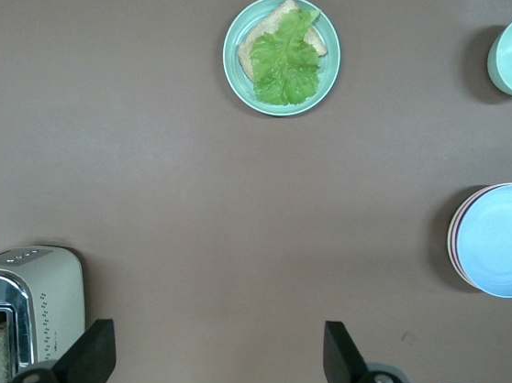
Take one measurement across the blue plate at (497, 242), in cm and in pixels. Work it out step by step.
Physical span ≈ 19.0 cm
Edge pixels: (494, 189), (494, 295)
Span in the image = 295 - 189 = 106 px
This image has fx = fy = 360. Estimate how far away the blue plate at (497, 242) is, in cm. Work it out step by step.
Depth = focal length · physical span / span in the image = 360 · 19.0 / 106 = 64.5 cm
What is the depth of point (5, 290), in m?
0.475
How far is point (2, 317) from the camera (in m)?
0.499
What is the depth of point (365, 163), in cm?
63.7
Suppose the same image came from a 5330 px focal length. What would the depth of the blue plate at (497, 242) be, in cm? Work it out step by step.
Depth = focal length · physical span / span in the image = 5330 · 19.0 / 106 = 955.4 cm
